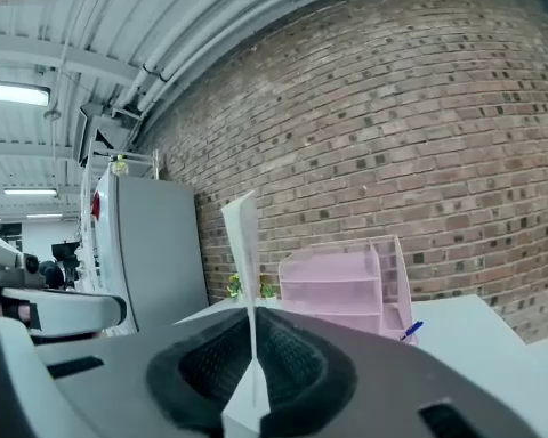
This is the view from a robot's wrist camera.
Comparing the spot at pixel 381,224 with the spot at pixel 199,268, the nearer to the camera is the spot at pixel 381,224.
In the real scene, the spot at pixel 199,268 and the spot at pixel 327,212 are separated by 82.5 centimeters, point to point.
The camera depth at the spot at pixel 238,111 is 95.9 centimeters.
In camera coordinates, the spot at pixel 327,212 has a depth of 73.8 centimeters.
In this image, the depth of the spot at pixel 258,168 is roughly 89.8 centimeters.
Measured point to point, the spot at pixel 134,216 and the spot at pixel 238,111 are 85.3 centimeters apart.
distance from the spot at pixel 270,210 to the spot at pixel 258,168 is roughly 23.7 centimeters
The camera is separated from the spot at pixel 134,216 by 69.8 centimeters.
